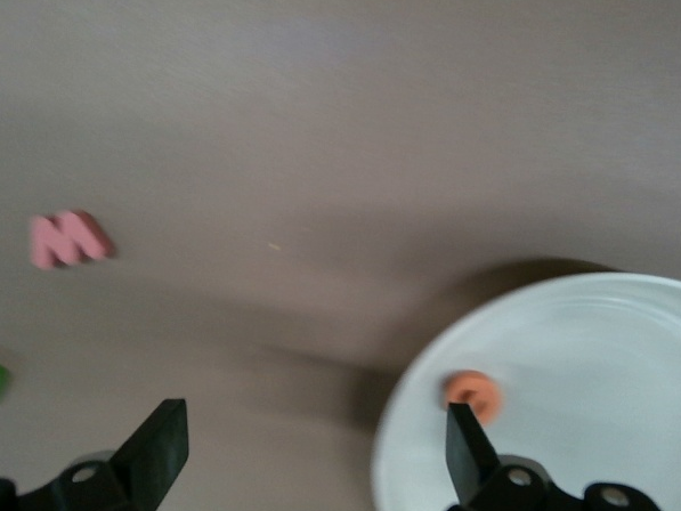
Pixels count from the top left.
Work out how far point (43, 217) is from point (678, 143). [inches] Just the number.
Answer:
11.7
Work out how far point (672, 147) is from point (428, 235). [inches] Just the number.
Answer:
4.5
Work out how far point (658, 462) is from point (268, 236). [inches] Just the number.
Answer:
9.0
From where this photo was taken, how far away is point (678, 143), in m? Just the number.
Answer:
0.190
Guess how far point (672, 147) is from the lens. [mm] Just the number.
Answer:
190
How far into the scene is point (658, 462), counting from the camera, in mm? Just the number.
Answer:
221
